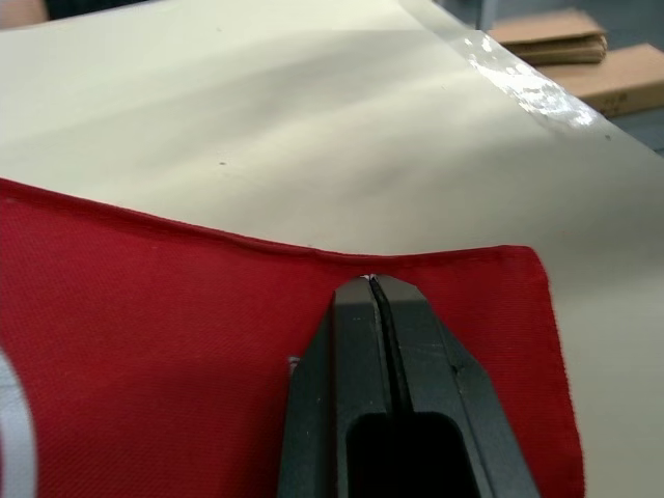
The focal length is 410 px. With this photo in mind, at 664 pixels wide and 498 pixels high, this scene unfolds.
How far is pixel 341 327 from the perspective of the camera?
70 mm

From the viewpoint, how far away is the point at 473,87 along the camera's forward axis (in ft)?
0.777

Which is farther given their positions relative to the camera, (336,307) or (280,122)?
(280,122)

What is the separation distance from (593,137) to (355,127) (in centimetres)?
11.6

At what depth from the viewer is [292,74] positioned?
0.912 feet

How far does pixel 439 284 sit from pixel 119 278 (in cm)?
8.5

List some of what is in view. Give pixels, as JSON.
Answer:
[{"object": "cartons", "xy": [560, 43]}]

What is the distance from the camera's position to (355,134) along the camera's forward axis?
216 mm

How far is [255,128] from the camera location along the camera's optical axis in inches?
9.19

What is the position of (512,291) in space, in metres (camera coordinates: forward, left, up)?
(0.101, -0.044, -0.010)

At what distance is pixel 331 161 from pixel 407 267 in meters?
0.102

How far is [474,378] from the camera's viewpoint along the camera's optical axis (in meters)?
0.063

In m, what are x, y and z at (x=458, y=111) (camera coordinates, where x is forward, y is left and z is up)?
(0.220, -0.067, 0.075)

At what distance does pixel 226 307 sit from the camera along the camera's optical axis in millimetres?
104

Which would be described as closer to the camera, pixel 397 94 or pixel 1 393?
pixel 1 393

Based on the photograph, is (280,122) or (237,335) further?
(280,122)

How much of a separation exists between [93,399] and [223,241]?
0.052 m

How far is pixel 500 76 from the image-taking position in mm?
240
